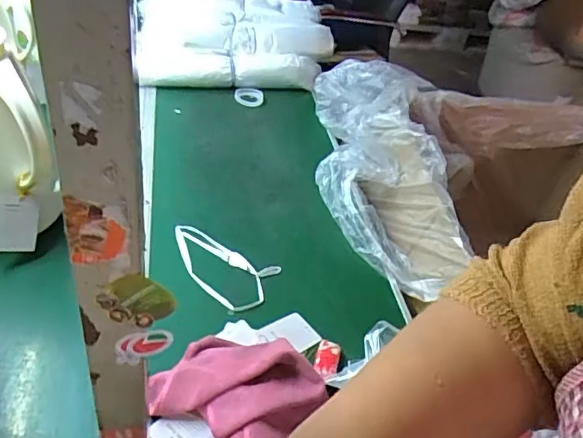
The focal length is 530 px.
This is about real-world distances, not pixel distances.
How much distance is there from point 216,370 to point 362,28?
6.068 ft

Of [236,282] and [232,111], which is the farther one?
[232,111]

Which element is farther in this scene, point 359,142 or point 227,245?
point 359,142

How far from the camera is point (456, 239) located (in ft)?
2.305

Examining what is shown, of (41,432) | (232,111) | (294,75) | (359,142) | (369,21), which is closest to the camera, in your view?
(41,432)

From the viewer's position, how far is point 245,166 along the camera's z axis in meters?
0.910

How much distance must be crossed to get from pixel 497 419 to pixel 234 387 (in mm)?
281

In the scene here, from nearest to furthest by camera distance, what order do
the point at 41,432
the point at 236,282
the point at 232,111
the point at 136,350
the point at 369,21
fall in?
the point at 136,350
the point at 41,432
the point at 236,282
the point at 232,111
the point at 369,21

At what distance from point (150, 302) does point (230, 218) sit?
524mm

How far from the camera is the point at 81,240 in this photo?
226 millimetres

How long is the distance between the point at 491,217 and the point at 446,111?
11.77 inches

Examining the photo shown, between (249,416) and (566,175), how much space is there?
95.6 centimetres

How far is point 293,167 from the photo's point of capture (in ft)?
2.960

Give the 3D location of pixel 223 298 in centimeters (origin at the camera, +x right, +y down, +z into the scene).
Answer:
(-8.7, 10.0, 66.6)

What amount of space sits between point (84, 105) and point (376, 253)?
59.5 centimetres

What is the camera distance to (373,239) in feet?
2.485

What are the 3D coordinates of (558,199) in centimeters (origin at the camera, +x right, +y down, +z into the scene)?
(58.3, -4.3, 117.4)

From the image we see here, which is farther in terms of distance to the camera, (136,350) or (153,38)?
(153,38)

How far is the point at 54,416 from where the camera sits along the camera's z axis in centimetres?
52.7

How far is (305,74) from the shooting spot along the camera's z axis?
1159 mm

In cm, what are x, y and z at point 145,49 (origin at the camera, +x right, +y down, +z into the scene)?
(-30.7, -35.6, 109.7)

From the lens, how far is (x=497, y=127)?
41.79 inches

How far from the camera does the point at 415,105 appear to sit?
3.326 feet
